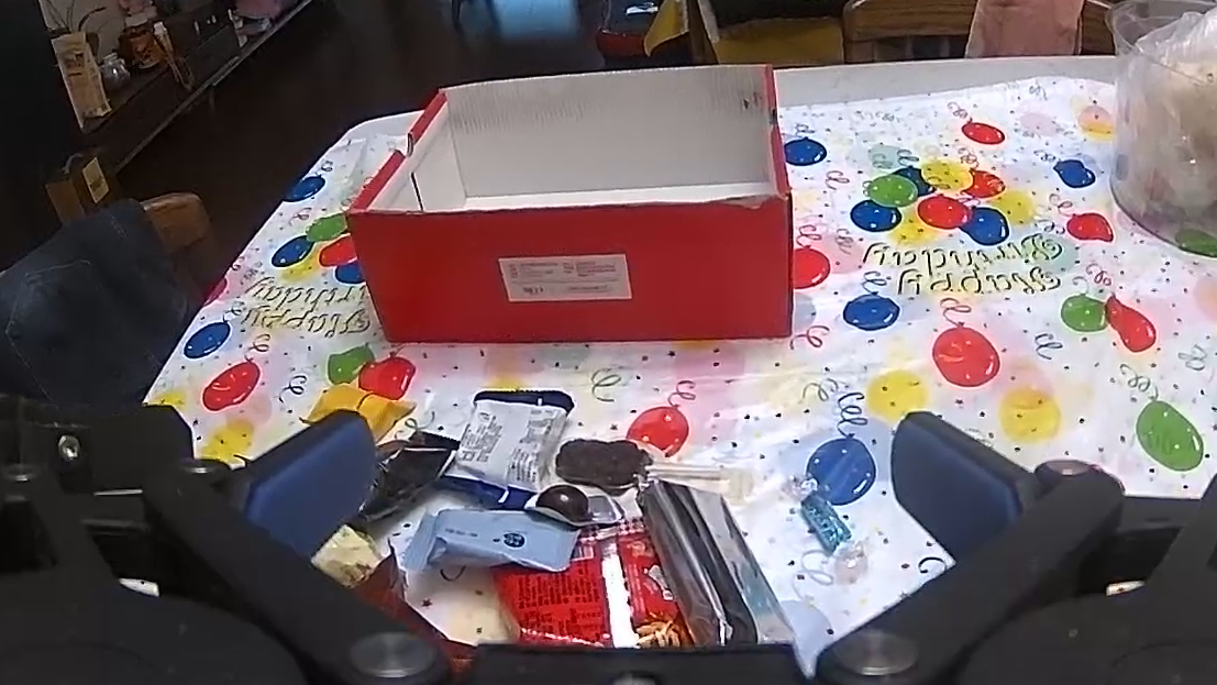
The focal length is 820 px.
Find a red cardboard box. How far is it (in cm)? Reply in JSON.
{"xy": [517, 161], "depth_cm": 70.8}
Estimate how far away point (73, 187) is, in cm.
205.1
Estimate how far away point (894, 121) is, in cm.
76.6
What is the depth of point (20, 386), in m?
0.57
